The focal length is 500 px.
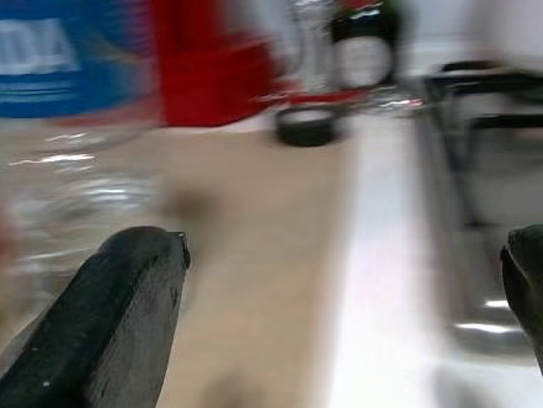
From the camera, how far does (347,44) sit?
21.26 inches

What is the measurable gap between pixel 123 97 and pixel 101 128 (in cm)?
1.3

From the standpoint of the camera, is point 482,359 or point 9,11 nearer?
point 9,11

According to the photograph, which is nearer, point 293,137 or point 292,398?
point 292,398

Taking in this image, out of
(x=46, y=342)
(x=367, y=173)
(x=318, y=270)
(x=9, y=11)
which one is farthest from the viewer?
(x=367, y=173)

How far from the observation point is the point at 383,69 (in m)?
0.550

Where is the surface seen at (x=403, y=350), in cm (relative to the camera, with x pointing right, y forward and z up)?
(5.4, 19.9, -6.0)

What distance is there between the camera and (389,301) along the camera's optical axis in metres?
0.228

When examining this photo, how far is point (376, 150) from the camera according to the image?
0.411 meters

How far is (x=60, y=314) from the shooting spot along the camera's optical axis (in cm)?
6.7

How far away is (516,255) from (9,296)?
21.7 cm

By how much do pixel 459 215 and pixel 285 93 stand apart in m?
0.329

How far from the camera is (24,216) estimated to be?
192mm

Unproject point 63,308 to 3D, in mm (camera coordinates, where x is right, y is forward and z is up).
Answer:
(-28, 68, -14)

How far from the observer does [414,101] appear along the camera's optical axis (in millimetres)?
501

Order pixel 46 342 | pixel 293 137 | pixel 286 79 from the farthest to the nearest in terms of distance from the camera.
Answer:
pixel 286 79, pixel 293 137, pixel 46 342

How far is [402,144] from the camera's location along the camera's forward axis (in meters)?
0.417

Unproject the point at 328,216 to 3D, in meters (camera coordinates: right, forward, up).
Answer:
(0.036, 0.310, -0.008)

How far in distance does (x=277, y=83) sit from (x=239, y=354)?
41.2 centimetres

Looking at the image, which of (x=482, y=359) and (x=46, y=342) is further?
(x=482, y=359)

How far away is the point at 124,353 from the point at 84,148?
12.0cm

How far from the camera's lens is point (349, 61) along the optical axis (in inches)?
21.55

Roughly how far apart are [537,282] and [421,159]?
29.0 cm
